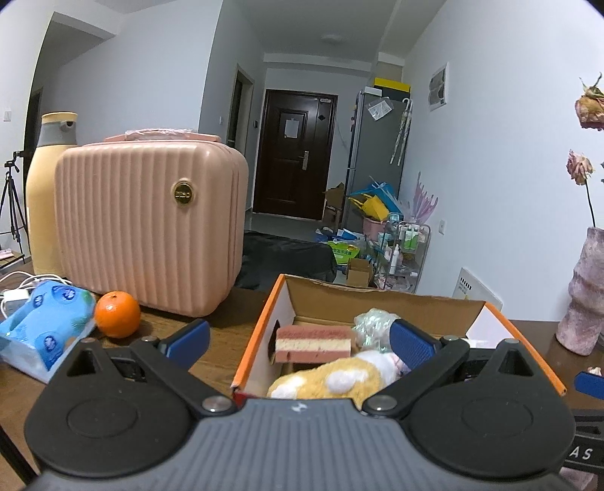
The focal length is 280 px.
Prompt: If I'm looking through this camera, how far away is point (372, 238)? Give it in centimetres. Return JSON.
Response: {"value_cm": 250.2}

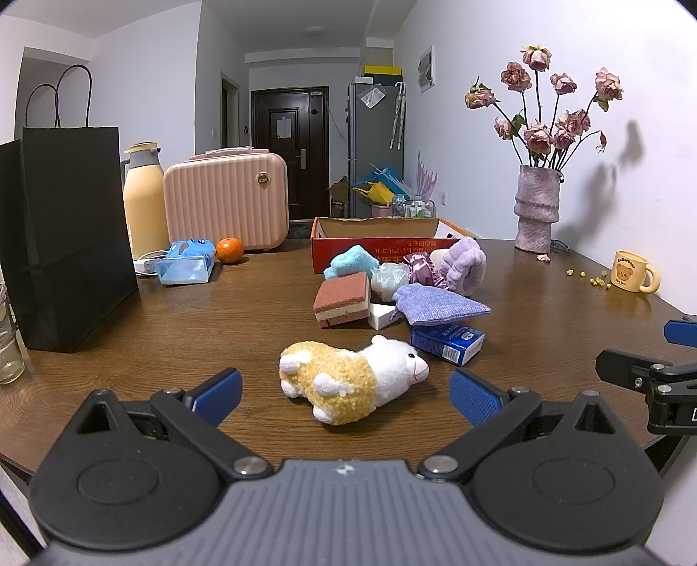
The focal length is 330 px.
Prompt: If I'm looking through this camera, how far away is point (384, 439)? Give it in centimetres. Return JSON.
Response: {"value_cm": 25.6}

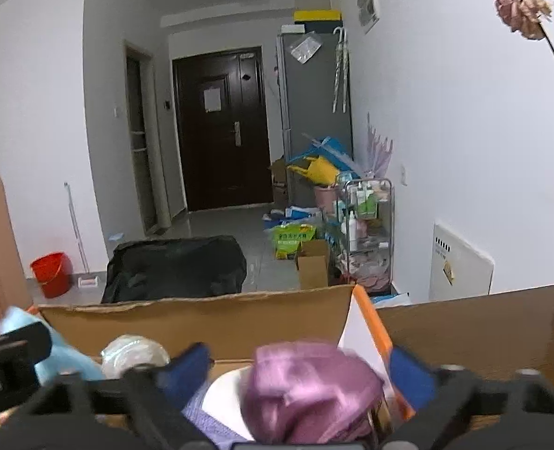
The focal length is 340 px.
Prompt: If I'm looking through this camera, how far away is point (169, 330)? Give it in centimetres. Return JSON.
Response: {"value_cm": 29.4}

